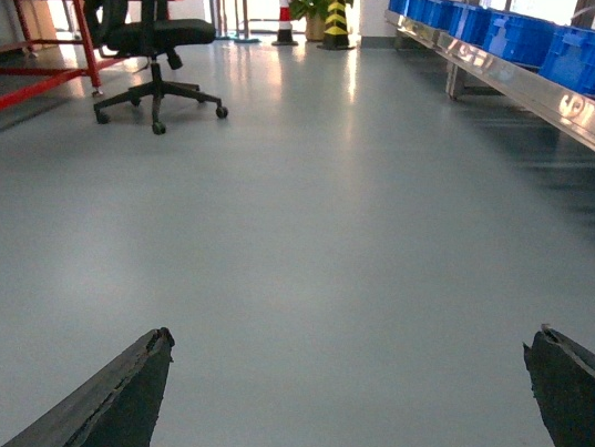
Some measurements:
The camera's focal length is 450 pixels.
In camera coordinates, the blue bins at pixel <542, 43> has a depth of 160 centimeters.
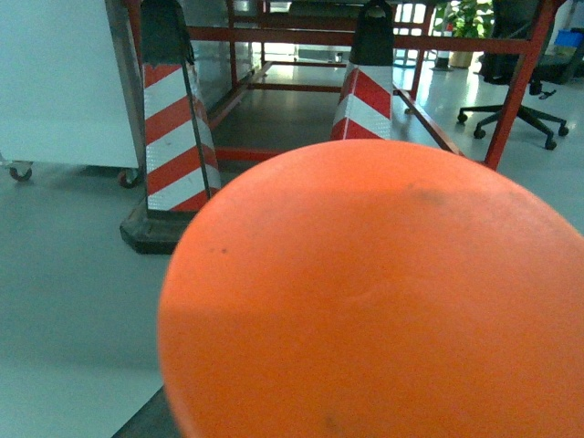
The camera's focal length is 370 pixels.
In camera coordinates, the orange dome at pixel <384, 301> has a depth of 7 centimeters.
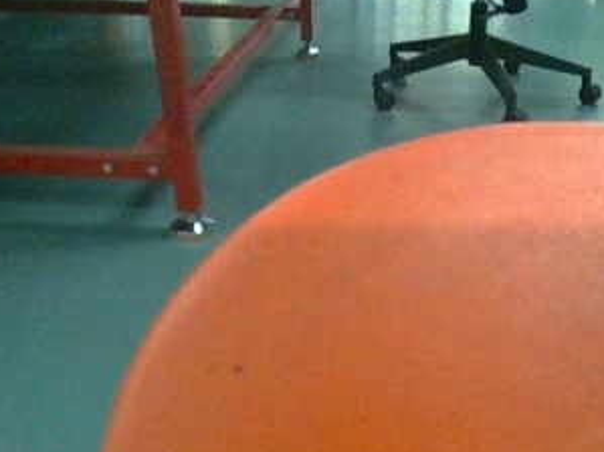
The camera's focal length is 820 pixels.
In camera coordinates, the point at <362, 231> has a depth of 8 centimeters.
